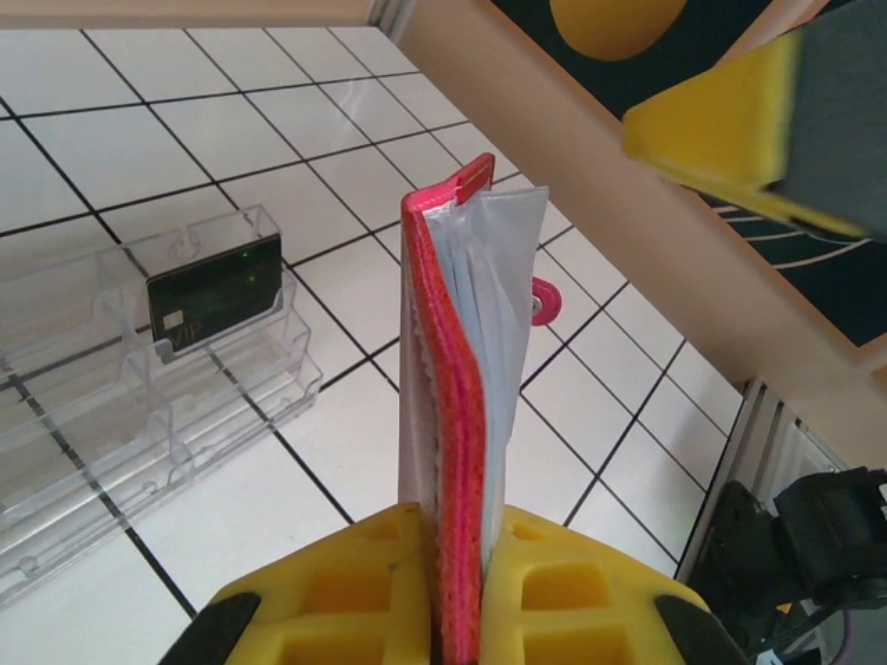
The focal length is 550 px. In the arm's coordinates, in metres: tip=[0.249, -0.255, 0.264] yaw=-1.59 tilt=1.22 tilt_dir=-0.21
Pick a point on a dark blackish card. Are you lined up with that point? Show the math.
Dark blackish card: at (215, 294)
Spot straight below the gripper: below the picture
Error right in the picture ≈ -0.058 m
Error up in the picture ≈ 0.182 m
Picture right, in the arm's axes = (cos(yaw), sin(yaw)) = (cos(-1.59), sin(-1.59)) = (-0.019, -1.000)
Picture up, in the arm's axes = (-sin(yaw), cos(yaw)) = (1.000, -0.019)
Move = error right × picture right + error up × picture up = -0.058 × (-0.019, -1.000) + 0.182 × (1.000, -0.019) = (0.183, 0.055) m
New position = tip + move = (0.249, -0.255) + (0.183, 0.055) = (0.432, -0.200) m
Length of the move = √(0.183² + 0.055²) = 0.191 m
Lined up (within 0.02 m)? 0.191 ≥ 0.02, so no
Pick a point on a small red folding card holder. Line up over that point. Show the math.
Small red folding card holder: at (451, 374)
Spot straight below the gripper: below the picture
Error right in the picture ≈ -0.020 m
Error up in the picture ≈ 0.002 m
Picture right, in the arm's axes = (cos(yaw), sin(yaw)) = (cos(-1.59), sin(-1.59)) = (-0.019, -1.000)
Picture up, in the arm's axes = (-sin(yaw), cos(yaw)) = (1.000, -0.019)
Move = error right × picture right + error up × picture up = -0.020 × (-0.019, -1.000) + 0.002 × (1.000, -0.019) = (0.002, 0.020) m
New position = tip + move = (0.249, -0.255) + (0.002, 0.020) = (0.251, -0.235) m
Length of the move = √(0.002² + 0.020²) = 0.02010 m
Lined up to begin with (within 0.02 m)? 0.02010 ≥ 0.02, so no
